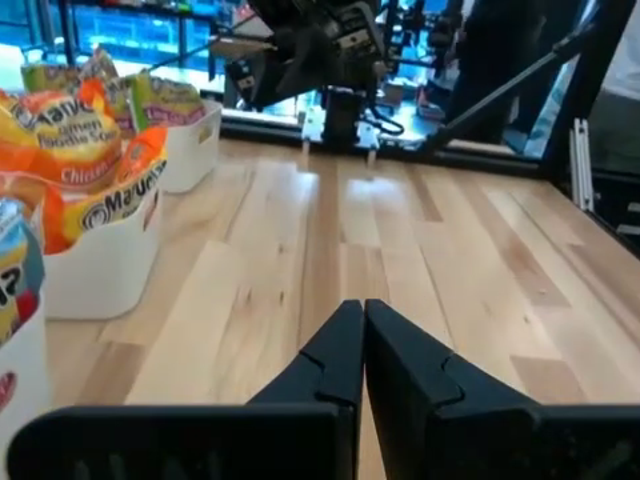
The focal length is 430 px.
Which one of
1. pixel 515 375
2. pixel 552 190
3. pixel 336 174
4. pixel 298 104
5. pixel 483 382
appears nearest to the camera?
pixel 483 382

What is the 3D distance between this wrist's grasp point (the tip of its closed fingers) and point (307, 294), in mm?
257

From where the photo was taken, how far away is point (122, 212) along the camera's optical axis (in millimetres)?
289

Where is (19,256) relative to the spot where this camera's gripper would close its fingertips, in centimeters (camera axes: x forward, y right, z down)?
(6.1, -13.0, -1.4)

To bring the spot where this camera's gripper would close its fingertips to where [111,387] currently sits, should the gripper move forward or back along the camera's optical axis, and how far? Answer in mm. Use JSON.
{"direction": "forward", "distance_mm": 145}

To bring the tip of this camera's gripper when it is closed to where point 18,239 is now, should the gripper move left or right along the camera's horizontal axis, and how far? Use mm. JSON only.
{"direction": "left", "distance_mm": 129}

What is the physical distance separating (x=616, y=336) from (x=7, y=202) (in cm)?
44.3

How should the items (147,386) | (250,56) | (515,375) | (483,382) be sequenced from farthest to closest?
(250,56), (515,375), (147,386), (483,382)

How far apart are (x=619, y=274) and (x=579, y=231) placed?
10.4 cm

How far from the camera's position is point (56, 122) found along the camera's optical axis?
29.0 cm

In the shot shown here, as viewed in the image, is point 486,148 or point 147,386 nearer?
point 147,386

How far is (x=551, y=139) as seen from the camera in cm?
72.0

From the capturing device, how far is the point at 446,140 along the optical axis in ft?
2.370

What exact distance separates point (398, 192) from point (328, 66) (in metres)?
0.221

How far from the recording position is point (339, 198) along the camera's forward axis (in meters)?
0.556

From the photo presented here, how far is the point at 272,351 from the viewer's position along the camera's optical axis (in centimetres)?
30.0

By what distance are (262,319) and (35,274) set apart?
0.169 meters

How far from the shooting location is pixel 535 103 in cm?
78.1

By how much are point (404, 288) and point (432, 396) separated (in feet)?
1.105

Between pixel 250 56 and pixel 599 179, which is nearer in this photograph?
pixel 250 56

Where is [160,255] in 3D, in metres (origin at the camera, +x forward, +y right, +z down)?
(0.386, -0.143, 0.014)

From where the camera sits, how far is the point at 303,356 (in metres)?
0.074

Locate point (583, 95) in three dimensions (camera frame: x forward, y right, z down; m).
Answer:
(0.681, 0.418, -0.230)

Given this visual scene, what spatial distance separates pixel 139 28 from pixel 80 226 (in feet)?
14.052

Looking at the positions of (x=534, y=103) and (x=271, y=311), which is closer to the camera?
(x=271, y=311)

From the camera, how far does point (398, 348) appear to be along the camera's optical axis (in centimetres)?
7.7

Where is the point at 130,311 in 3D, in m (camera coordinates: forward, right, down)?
(0.315, -0.139, 0.052)
